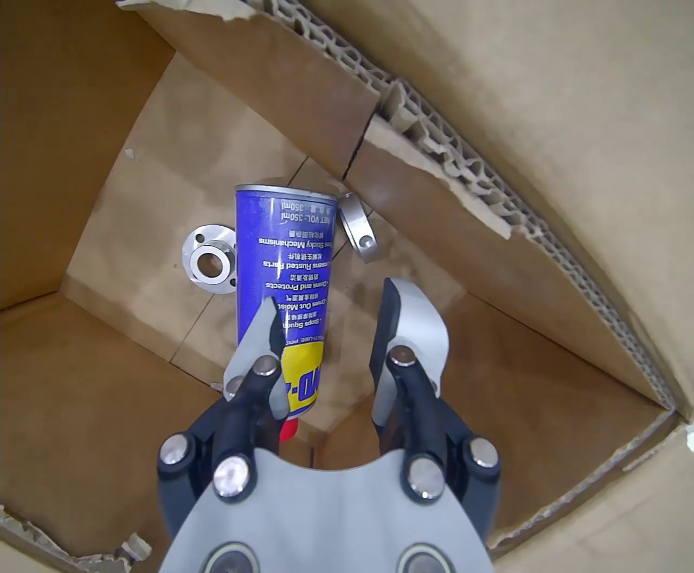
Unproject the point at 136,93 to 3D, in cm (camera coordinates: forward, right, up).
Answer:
(16.1, -13.7, 12.4)

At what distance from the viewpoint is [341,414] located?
0.259m

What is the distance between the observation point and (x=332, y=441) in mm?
249

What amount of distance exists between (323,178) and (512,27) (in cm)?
16.9

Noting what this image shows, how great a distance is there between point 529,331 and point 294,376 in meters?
0.153

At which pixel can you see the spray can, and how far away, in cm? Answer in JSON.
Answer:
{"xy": [282, 256], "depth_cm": 15.1}

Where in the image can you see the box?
[488,161]

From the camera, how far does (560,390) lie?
127 mm

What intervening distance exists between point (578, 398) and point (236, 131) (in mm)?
260

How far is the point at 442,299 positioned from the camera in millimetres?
234

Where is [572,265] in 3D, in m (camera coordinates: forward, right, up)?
(0.066, 0.059, 0.004)

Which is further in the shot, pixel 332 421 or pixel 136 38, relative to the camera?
pixel 332 421

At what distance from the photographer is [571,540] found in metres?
0.100

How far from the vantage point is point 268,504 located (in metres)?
0.052

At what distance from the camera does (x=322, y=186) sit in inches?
7.98

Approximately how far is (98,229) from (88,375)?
0.111 metres

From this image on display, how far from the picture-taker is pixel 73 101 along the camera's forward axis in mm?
124

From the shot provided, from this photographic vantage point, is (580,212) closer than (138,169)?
Yes

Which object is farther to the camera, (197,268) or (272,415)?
(197,268)
